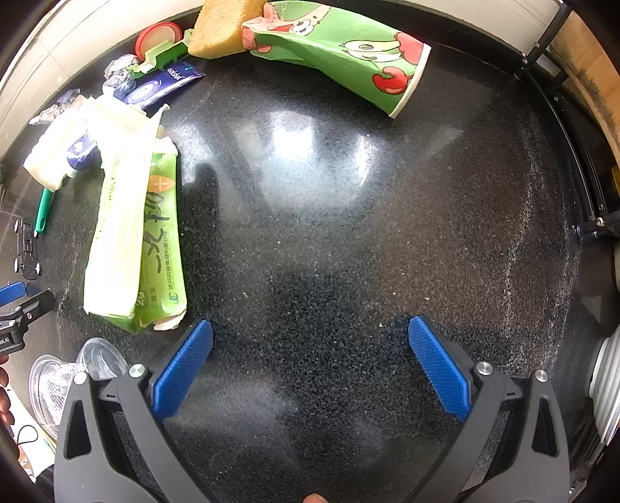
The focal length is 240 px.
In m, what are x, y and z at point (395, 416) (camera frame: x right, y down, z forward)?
(0.041, 0.079, 0.092)

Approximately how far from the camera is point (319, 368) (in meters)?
0.097

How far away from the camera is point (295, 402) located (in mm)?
94

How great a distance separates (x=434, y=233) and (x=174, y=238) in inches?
4.96

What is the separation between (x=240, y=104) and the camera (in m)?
0.120

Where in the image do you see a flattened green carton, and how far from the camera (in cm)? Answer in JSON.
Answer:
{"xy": [136, 240], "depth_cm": 6.4}

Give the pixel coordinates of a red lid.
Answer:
(159, 35)

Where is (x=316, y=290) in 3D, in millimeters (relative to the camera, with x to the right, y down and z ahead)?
(3, 16, 102)

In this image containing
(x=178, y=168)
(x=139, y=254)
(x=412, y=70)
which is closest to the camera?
(x=139, y=254)

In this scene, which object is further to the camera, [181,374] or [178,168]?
[178,168]

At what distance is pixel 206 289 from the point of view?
10.3cm

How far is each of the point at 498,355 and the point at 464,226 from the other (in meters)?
0.077

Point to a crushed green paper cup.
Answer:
[341,50]

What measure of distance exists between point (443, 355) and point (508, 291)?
0.074 m

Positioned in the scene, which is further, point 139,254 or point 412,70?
point 412,70

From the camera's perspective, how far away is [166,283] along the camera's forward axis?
0.303 ft

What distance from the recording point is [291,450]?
8.9cm

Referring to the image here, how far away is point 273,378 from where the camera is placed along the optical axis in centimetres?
9.6

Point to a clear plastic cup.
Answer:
[69,373]

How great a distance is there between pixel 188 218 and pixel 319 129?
84mm

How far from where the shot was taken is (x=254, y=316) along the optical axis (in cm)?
10.1
